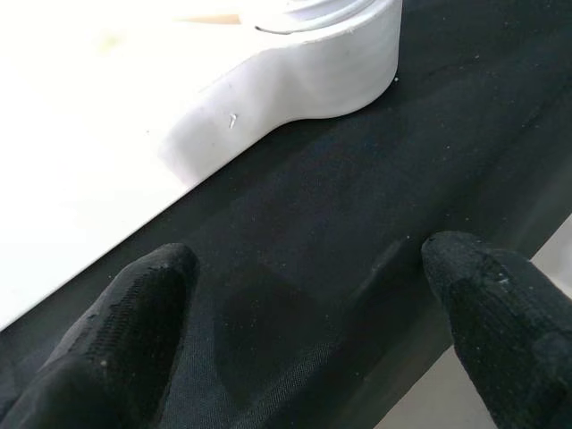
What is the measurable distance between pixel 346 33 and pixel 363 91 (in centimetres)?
2.9

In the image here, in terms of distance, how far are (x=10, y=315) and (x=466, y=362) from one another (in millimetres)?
147

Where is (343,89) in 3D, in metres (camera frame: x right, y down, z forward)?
(0.019, -0.043, 0.125)

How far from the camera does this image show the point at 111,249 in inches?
5.29

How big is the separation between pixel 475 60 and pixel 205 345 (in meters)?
0.148

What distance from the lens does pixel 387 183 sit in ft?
0.410

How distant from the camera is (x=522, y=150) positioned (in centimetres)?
12.4

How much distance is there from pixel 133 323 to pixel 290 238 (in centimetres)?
6.7

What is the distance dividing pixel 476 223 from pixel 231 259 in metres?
0.081

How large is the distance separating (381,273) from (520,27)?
0.120m

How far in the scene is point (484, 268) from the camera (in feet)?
0.245

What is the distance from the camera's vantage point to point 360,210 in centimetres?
12.3

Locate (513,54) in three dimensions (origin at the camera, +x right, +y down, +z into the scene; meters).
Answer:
(0.089, -0.064, 0.142)

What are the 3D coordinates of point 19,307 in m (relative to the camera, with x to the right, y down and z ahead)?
(-0.097, 0.033, 0.130)

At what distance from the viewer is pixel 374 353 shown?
0.106 meters

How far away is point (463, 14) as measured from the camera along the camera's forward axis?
0.491 ft

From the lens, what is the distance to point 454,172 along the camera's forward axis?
12.2cm

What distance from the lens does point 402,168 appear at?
126 mm
